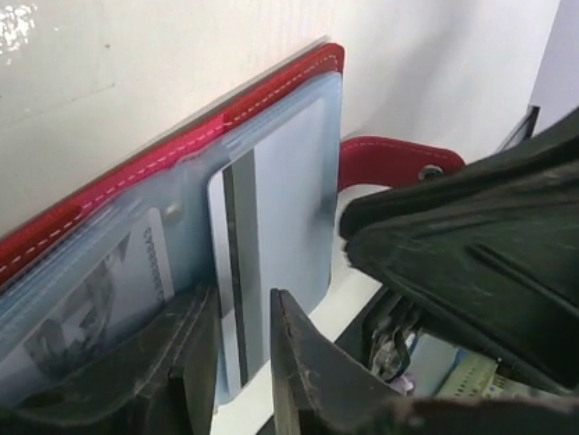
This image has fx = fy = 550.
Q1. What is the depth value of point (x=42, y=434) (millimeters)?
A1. 41 mm

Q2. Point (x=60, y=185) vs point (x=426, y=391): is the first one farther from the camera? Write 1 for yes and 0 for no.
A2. 0

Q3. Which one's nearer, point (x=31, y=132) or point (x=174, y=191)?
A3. point (x=31, y=132)

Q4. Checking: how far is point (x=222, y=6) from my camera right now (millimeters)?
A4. 123 mm

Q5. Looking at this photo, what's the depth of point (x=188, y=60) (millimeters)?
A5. 119 mm

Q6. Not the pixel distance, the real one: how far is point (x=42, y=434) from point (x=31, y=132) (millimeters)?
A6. 65 mm

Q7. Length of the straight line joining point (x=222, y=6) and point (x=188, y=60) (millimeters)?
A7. 16 mm

